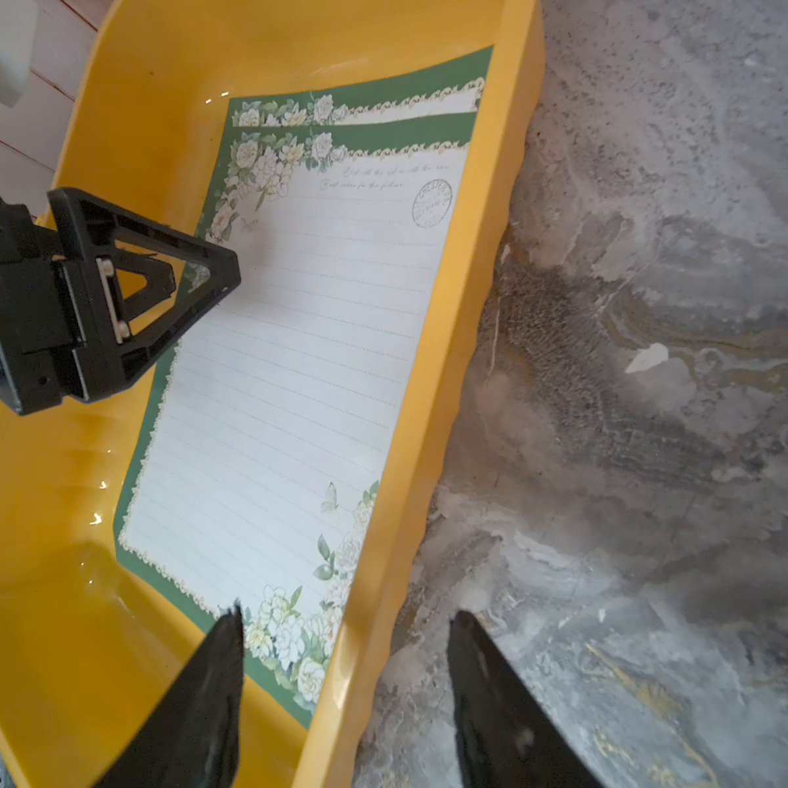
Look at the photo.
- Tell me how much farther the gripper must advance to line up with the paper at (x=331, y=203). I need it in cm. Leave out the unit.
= 17.3
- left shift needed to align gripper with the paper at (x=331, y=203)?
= yes
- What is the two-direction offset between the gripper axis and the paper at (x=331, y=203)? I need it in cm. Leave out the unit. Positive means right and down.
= [-1.1, -6.6]
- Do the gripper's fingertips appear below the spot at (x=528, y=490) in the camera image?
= yes
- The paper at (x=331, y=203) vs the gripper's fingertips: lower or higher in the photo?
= higher
